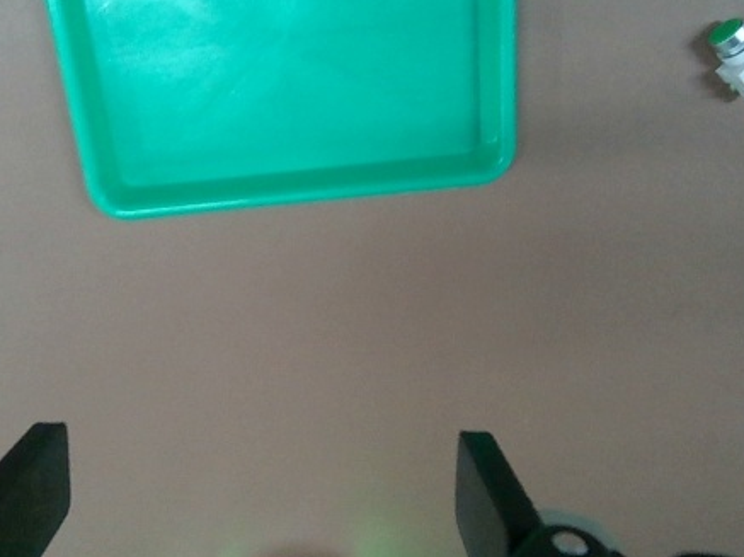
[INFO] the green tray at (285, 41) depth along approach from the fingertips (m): 0.356
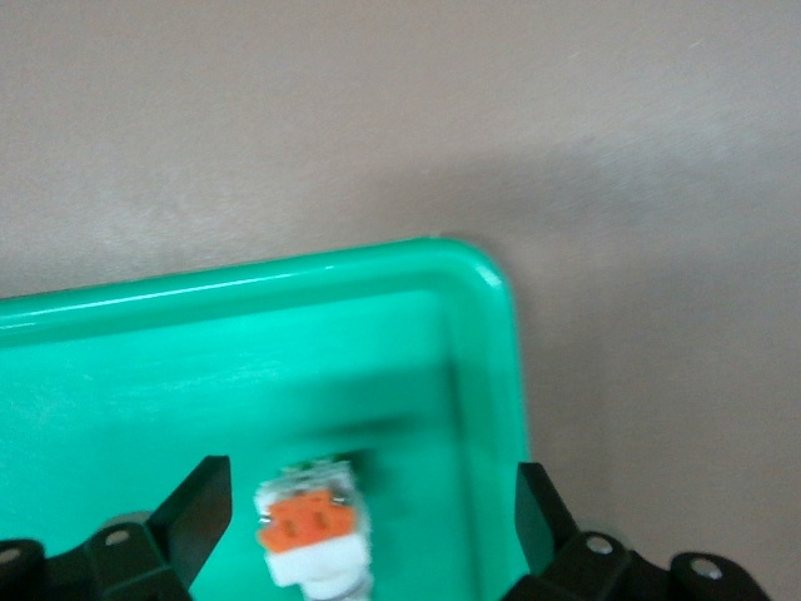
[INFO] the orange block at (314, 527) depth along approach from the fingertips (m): 0.012
